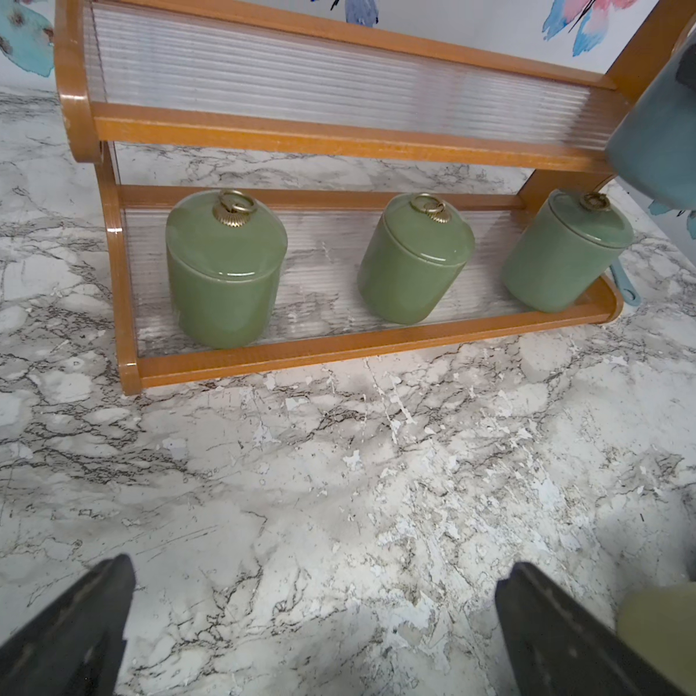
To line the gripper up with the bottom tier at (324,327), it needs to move 11mm to the right.
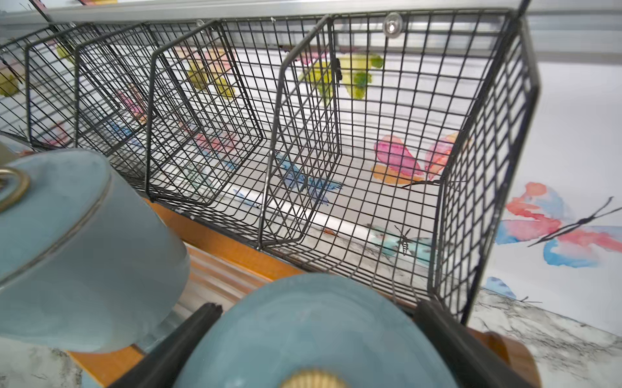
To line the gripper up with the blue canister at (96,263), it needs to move 103mm to the left.
